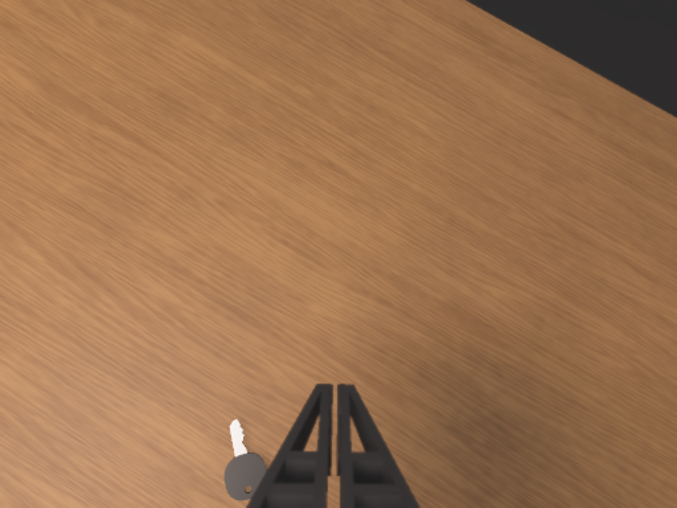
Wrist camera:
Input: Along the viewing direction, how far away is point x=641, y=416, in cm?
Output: I'd estimate 29.3 cm.
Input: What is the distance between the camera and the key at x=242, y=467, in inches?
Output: It's 9.3 in away.
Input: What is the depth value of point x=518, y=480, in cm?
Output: 26.2 cm or so.
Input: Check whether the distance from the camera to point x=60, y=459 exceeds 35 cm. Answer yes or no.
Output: no
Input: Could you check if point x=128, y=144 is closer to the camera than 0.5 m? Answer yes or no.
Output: yes
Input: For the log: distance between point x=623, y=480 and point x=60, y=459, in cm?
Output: Just about 36.9 cm.
